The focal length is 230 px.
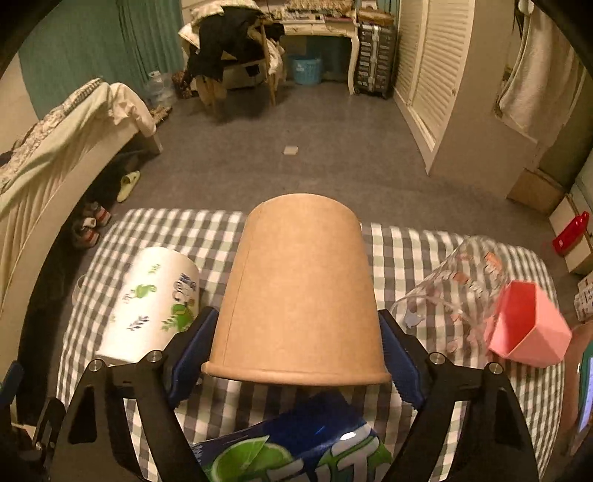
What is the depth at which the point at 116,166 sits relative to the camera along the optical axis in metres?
1.19

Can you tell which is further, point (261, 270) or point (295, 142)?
point (295, 142)

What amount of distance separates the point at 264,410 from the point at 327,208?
13.3 cm

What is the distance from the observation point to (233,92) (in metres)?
1.78

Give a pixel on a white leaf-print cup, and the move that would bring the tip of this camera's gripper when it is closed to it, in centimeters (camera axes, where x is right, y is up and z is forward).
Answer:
(148,304), offset (-8.4, 0.5, -2.3)

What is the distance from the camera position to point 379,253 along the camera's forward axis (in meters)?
0.19

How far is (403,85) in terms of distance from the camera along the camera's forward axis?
1361 mm

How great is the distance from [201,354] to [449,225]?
3.507 ft

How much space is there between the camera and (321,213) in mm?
104

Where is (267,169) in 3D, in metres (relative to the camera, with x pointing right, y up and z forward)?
(-0.141, 0.387, 1.061)

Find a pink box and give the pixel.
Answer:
(526,326)

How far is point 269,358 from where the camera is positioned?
0.06m

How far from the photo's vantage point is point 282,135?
1248mm

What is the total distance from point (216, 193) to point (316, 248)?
1.00 metres

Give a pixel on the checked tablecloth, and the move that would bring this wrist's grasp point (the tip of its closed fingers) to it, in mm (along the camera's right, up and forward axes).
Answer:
(400,256), offset (89, 30, 56)

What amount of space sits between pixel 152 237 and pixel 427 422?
253 millimetres

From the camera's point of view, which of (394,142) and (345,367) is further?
(394,142)

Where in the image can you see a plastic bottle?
(297, 449)

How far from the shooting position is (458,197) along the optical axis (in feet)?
3.11

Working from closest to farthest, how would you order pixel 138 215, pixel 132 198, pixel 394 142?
pixel 138 215, pixel 132 198, pixel 394 142

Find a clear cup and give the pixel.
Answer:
[456, 289]

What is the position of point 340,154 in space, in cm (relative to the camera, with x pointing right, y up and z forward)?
(23.3, 50.3, 112.5)

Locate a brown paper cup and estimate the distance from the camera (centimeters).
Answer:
(300, 289), 7.8 centimeters
